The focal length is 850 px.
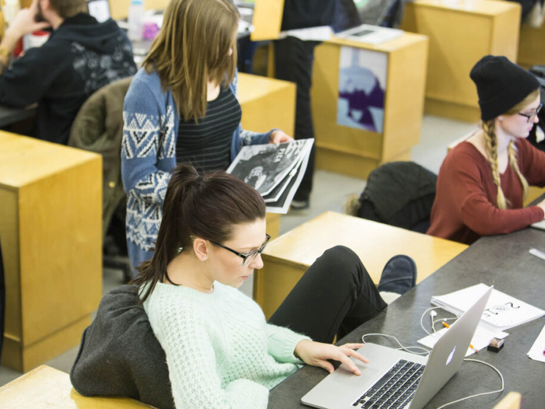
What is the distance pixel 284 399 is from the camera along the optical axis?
1.83m

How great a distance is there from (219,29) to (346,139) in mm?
2778

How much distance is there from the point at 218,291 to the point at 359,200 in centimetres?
127

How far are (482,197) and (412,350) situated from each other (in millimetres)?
821

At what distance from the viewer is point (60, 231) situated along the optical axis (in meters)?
3.04

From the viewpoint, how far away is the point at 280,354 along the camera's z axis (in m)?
2.01

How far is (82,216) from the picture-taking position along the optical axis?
3118 millimetres

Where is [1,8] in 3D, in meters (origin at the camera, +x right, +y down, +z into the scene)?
(-1.34, -0.97, 4.16)

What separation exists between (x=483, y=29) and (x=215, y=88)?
11.7 ft

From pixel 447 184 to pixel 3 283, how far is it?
1.50m

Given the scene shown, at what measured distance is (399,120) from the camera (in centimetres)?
497

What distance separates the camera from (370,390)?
1868 mm

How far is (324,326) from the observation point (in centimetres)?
217

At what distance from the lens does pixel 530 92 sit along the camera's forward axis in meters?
2.67

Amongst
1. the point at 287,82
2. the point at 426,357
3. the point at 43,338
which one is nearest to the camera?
the point at 426,357

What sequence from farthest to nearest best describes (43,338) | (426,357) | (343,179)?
(343,179)
(43,338)
(426,357)

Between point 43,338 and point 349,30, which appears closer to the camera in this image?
point 43,338

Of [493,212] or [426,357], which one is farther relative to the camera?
[493,212]

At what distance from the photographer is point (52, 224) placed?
300 cm

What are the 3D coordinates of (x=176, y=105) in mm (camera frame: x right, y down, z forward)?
(-270, -278, 2364)

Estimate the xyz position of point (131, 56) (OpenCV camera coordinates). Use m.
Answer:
(-0.62, -0.65, 3.72)

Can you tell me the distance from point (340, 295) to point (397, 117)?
291 centimetres
